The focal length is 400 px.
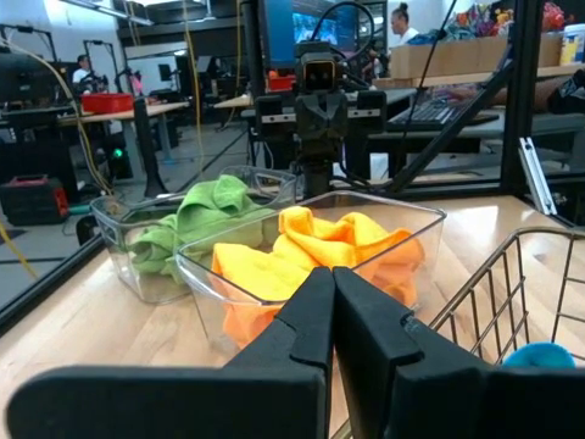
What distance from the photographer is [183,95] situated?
5239 mm

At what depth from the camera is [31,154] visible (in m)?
3.882

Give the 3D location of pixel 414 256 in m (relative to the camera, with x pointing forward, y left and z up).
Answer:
(0.375, -0.116, -0.035)

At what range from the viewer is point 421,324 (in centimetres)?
7.1

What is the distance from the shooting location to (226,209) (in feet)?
1.793

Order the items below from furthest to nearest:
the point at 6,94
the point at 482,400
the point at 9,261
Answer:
1. the point at 6,94
2. the point at 9,261
3. the point at 482,400

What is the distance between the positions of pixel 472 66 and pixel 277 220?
2093 mm

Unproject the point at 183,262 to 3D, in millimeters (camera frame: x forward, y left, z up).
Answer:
(343, 95, -38)

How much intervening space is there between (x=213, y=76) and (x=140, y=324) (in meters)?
5.179

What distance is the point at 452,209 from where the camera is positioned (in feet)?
2.292

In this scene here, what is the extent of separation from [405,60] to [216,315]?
2380 mm

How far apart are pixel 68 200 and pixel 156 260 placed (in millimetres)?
4065

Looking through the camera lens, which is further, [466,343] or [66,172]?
[66,172]

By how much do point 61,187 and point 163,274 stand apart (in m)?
3.846

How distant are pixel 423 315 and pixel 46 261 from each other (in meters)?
3.143

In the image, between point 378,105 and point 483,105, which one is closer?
point 378,105

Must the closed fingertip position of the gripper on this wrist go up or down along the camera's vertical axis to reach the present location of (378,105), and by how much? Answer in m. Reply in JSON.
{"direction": "up", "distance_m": 0.187}

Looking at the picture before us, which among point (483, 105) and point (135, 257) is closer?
point (135, 257)

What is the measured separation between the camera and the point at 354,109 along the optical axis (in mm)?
582

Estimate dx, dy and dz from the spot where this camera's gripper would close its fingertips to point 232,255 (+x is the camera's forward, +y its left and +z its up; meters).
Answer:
(0.231, 0.063, -0.011)

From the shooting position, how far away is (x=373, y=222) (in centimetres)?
43.3

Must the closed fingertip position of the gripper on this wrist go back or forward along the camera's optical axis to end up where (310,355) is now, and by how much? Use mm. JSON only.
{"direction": "back", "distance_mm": 48}

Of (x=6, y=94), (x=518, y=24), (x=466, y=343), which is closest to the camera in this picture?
(x=466, y=343)

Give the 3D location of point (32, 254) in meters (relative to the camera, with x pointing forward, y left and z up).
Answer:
(3.037, 2.016, -0.270)

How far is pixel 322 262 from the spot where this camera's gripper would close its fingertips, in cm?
28.4

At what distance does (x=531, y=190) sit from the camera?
2.222 feet

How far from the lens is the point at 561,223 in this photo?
0.597m
